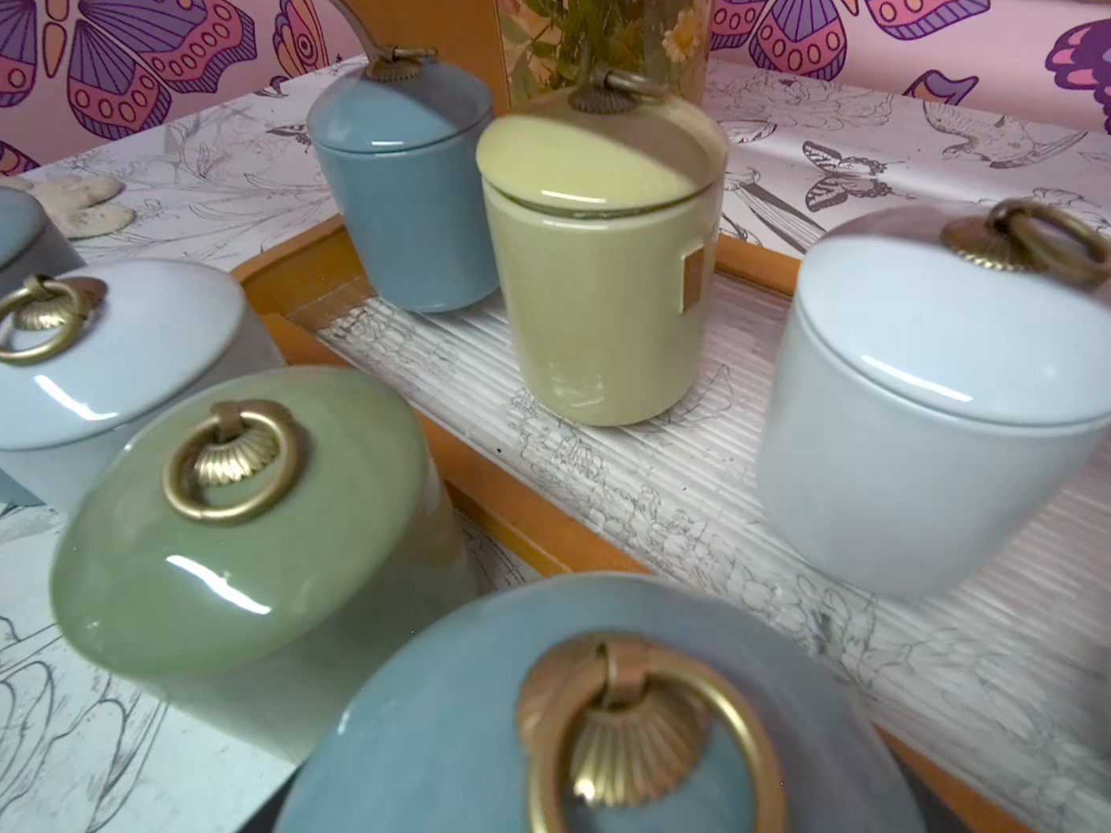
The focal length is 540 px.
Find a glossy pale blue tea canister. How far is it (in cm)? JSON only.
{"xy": [600, 754], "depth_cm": 5.6}
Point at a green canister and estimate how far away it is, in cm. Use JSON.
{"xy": [261, 549], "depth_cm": 10.5}
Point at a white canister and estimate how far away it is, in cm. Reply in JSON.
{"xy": [972, 350], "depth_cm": 10.8}
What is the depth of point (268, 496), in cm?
10.7
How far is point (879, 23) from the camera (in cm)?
45.1
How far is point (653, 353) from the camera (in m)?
0.186
